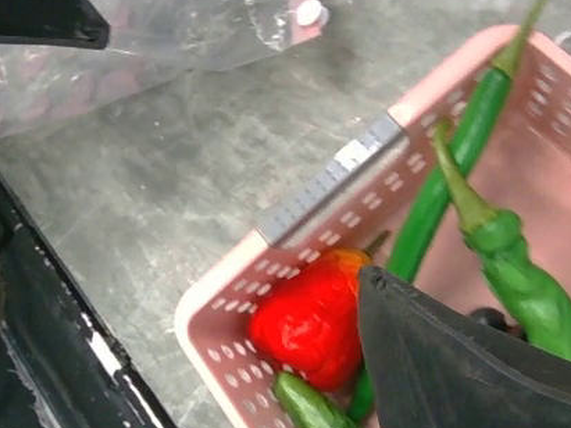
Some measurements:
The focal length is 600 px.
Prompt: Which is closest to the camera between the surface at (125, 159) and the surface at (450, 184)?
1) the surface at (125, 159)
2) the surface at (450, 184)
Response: 2) the surface at (450, 184)

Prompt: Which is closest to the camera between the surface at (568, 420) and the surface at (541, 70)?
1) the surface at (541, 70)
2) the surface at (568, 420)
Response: 2) the surface at (568, 420)

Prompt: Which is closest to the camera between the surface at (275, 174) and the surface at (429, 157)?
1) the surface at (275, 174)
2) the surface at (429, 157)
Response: 2) the surface at (429, 157)

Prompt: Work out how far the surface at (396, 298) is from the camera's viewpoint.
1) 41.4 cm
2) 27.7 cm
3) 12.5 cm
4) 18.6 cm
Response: 3) 12.5 cm

